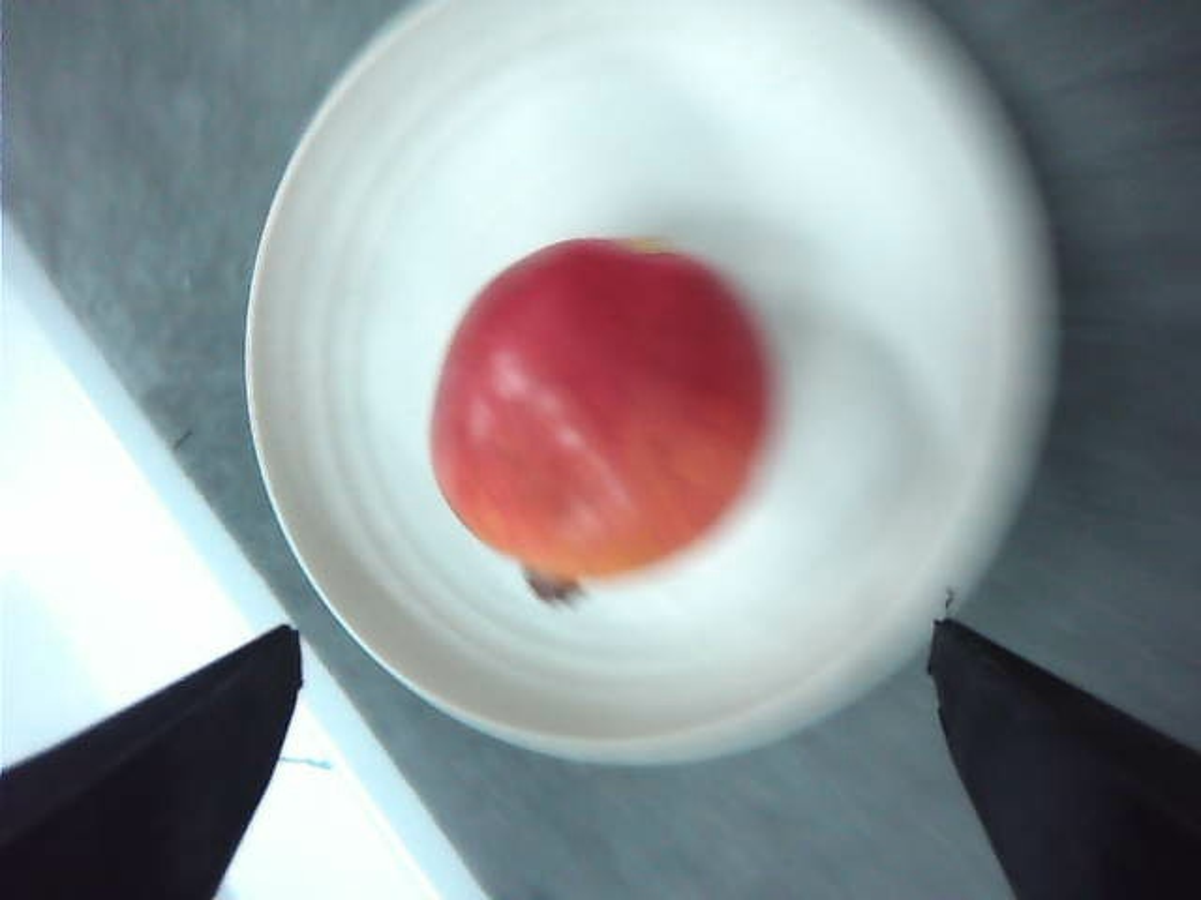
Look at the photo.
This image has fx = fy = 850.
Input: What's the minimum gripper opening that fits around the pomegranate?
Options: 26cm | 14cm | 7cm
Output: 7cm
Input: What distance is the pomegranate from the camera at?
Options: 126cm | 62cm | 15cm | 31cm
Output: 15cm
